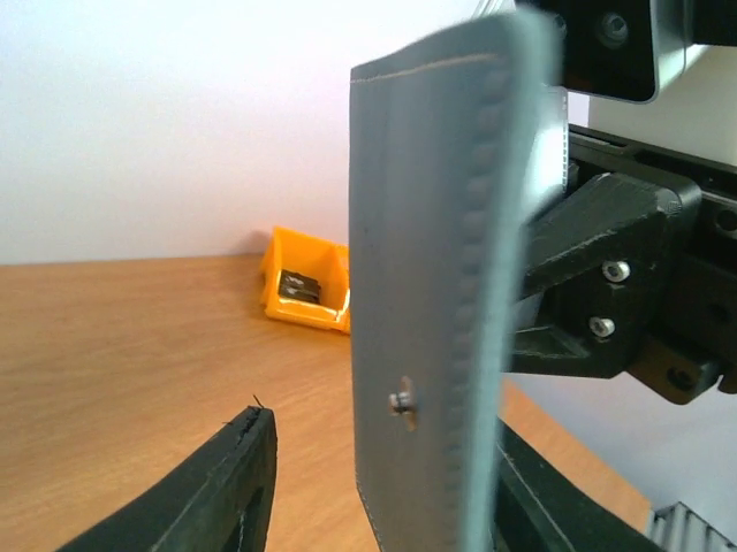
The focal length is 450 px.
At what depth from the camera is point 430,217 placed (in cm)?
6.4

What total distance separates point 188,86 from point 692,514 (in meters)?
0.956

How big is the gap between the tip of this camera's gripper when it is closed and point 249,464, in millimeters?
28

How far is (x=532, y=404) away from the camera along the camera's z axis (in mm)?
774

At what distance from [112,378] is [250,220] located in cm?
36.3

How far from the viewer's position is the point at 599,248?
11.8 cm

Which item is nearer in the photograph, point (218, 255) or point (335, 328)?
point (335, 328)

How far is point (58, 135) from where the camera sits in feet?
1.612

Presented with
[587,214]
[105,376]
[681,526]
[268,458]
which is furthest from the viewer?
[681,526]

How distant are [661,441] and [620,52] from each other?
31.20 inches

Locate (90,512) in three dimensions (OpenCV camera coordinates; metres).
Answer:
(-0.215, 0.187, 0.349)

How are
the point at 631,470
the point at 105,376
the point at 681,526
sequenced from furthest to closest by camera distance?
1. the point at 631,470
2. the point at 681,526
3. the point at 105,376

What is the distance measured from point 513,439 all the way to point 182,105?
60.3cm

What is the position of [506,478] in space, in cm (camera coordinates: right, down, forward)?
(2.1, 3.0, 6.6)

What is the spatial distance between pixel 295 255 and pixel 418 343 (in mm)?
713

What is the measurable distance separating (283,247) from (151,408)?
1.196 ft

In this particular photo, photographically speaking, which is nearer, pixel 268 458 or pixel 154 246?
pixel 268 458

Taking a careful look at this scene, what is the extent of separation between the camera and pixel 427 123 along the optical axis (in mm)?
62

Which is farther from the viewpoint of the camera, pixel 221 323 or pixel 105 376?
pixel 221 323

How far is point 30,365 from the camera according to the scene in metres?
0.433

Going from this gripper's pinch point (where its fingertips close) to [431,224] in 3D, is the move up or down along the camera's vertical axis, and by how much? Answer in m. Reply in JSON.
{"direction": "up", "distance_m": 0.041}

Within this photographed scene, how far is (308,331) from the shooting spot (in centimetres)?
67.3

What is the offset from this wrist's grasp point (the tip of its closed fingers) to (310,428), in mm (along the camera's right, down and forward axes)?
(-63, 145, 422)

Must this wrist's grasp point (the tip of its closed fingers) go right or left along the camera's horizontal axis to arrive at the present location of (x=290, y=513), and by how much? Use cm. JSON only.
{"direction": "left", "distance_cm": 7.0}

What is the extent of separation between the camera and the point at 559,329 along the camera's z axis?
0.496ft

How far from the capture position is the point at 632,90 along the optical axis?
4.66 inches

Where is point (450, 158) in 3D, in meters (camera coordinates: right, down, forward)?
(0.011, -0.015, 0.058)
